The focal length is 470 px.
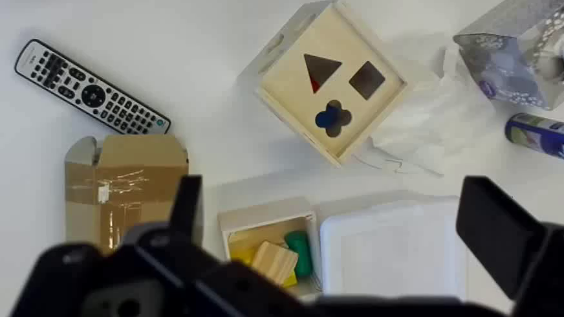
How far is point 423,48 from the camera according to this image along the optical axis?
723 mm

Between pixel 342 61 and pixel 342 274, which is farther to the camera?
pixel 342 274

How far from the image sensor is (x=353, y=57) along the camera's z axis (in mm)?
559

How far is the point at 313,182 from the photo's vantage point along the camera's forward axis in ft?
2.41

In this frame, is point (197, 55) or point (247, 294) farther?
point (197, 55)

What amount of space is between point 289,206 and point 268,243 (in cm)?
6.2

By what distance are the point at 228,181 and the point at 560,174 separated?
0.56 meters

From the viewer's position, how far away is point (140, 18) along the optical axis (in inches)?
23.92

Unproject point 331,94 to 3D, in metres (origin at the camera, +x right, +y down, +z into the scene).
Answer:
(0.057, -0.075, 0.564)

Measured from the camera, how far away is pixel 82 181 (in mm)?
585

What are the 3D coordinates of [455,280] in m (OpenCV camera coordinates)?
(0.239, 0.170, 0.694)

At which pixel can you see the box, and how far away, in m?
(127, 179), 0.600 m

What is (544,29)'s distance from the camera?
0.62 metres

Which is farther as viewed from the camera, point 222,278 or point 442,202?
point 442,202

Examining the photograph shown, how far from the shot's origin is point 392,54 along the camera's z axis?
56.8 cm

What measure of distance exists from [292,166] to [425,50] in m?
0.26

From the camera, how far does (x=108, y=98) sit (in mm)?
609

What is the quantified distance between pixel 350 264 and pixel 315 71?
264 mm
